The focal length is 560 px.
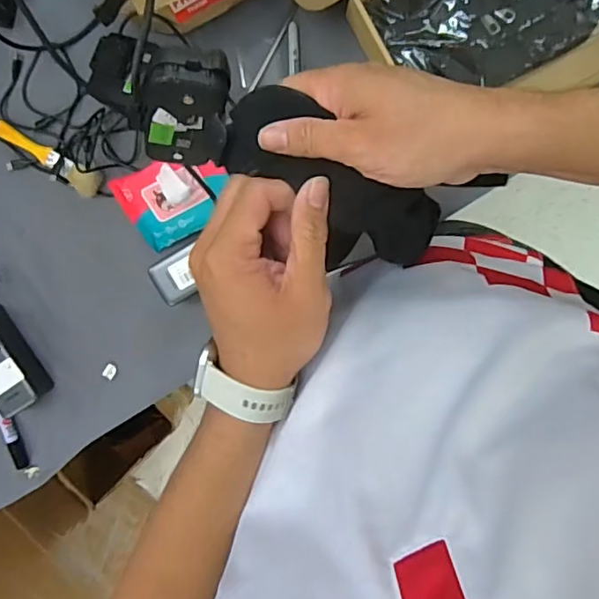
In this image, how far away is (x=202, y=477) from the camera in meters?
0.363

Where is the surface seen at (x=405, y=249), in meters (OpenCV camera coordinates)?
(0.068, -0.033, 0.365)

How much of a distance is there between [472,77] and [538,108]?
384mm

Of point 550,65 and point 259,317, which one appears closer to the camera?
point 259,317

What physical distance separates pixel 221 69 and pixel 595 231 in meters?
1.354

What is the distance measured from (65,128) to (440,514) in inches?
23.59

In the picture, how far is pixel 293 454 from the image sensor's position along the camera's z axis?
30.7 centimetres

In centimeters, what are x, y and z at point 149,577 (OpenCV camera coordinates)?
(-10.0, 18.2, 38.1)

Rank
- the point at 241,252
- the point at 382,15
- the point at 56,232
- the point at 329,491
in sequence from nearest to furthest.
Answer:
the point at 329,491 → the point at 241,252 → the point at 382,15 → the point at 56,232

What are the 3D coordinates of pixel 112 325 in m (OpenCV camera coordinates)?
(-0.249, 0.033, 0.734)

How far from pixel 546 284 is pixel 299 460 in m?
0.222

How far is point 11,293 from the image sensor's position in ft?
2.226

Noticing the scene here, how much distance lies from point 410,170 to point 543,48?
0.457m

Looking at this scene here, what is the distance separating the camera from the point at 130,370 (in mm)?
754

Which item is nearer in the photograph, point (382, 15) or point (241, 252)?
point (241, 252)

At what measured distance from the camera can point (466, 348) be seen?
31.2 cm

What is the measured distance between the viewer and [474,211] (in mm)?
1323

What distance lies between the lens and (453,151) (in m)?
0.285

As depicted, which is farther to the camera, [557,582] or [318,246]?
[318,246]

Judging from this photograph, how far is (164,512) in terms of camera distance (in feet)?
1.255

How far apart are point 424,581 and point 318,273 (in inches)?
6.15

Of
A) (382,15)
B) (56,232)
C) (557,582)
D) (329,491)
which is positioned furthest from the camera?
(56,232)

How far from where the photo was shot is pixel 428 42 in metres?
0.609
